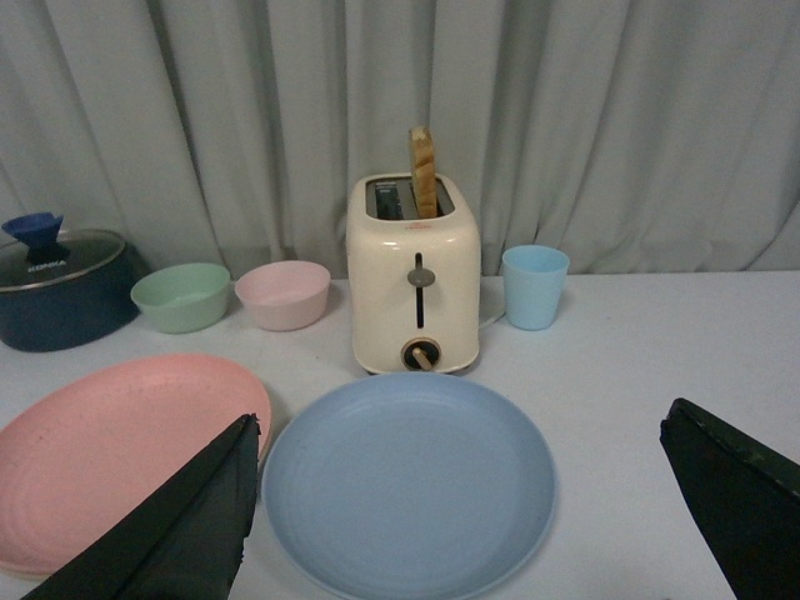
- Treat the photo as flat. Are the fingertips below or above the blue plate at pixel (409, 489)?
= above
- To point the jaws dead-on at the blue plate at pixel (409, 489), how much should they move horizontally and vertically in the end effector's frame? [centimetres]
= 0.2 to the left / 26.0 down
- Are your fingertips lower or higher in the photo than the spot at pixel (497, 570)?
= higher
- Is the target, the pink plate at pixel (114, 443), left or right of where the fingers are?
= left
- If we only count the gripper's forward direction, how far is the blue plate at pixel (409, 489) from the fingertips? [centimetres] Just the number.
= 19.8
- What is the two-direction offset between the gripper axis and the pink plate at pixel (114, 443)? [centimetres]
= 26.8 to the left / 26.2 down
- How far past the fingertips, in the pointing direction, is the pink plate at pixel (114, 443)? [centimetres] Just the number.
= 24.8
